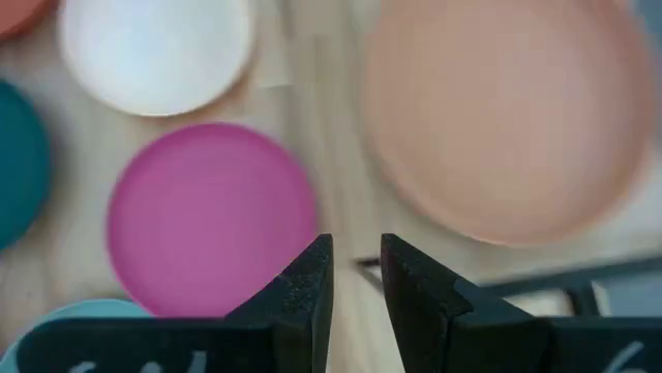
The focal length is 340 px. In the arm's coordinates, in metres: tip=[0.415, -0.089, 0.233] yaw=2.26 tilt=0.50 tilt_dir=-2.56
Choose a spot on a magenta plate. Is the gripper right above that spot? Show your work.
Magenta plate: at (212, 227)
Spot straight below the gripper: (326, 240)
Gap right in the picture ~ -0.115 m
Gap up in the picture ~ 0.012 m
Picture right, in the arm's axes = (cos(yaw), sin(yaw)) = (cos(2.26), sin(2.26)) = (-0.636, 0.772)
Picture up, in the arm's axes = (-sin(yaw), cos(yaw)) = (-0.772, -0.636)
Move = gap right * picture right + gap up * picture up = -0.115 * (-0.636, 0.772) + 0.012 * (-0.772, -0.636) = (0.064, -0.096) m
Target = tip + move = (0.415, -0.089) + (0.064, -0.096) = (0.479, -0.185) m
Distance to move = sqrt(0.064**2 + (-0.096)**2) = 0.115 m
Lined up (within 0.02 m)? 0.115 >= 0.02, so no
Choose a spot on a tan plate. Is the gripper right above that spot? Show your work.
Tan plate: at (511, 89)
Spot straight below the gripper: (326, 240)
Gap right in the picture ~ 0.197 m
Gap up in the picture ~ 0.160 m
Picture right, in the arm's axes = (cos(yaw), sin(yaw)) = (cos(2.26), sin(2.26)) = (-0.636, 0.772)
Picture up, in the arm's axes = (-sin(yaw), cos(yaw)) = (-0.772, -0.636)
Move = gap right * picture right + gap up * picture up = 0.197 * (-0.636, 0.772) + 0.160 * (-0.772, -0.636) = (-0.249, 0.050) m
Target = tip + move = (0.415, -0.089) + (-0.249, 0.050) = (0.166, -0.039) m
Distance to move = sqrt((-0.249)**2 + 0.050**2) = 0.254 m
Lined up (within 0.02 m)? 0.254 >= 0.02, so no
